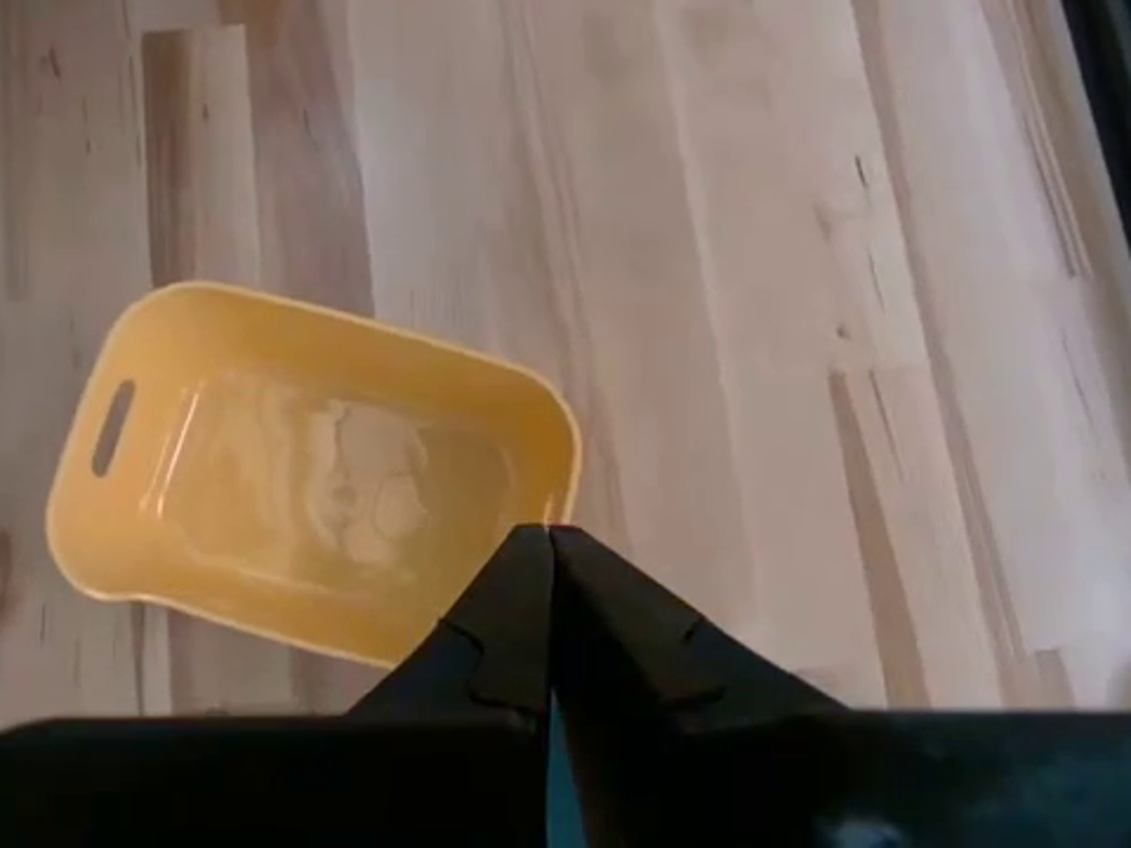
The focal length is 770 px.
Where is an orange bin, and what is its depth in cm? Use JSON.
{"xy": [309, 460], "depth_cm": 29.0}
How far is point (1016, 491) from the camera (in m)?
0.301
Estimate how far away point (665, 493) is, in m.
0.297
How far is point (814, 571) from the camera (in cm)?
29.4
